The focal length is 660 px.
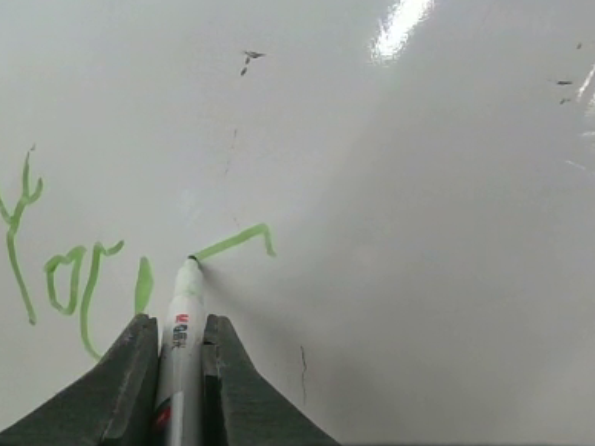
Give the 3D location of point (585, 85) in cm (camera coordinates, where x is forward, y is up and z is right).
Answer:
(14.7, 2.9, 5.9)

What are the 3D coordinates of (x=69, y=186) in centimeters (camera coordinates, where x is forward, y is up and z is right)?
(19.7, 1.1, -7.0)

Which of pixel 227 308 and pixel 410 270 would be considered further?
pixel 227 308

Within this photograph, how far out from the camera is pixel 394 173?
0.546 ft

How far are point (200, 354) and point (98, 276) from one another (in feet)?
0.299

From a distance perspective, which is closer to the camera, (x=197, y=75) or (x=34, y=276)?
(x=197, y=75)

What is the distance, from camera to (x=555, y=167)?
155mm

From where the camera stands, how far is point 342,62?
16.1 cm

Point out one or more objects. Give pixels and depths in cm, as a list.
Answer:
- short new stroke (233,241): 18.7 cm
- white marker (183,327): 13.6 cm

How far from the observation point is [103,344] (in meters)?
0.215

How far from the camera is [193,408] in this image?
4.41 inches

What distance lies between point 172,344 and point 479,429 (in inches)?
3.83

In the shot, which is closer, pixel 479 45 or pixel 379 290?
pixel 479 45

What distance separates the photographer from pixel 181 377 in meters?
0.119

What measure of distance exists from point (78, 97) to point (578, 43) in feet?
0.417

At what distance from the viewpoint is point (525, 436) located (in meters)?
0.181

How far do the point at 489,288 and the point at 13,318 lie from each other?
15.8 centimetres

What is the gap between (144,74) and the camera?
0.177 meters
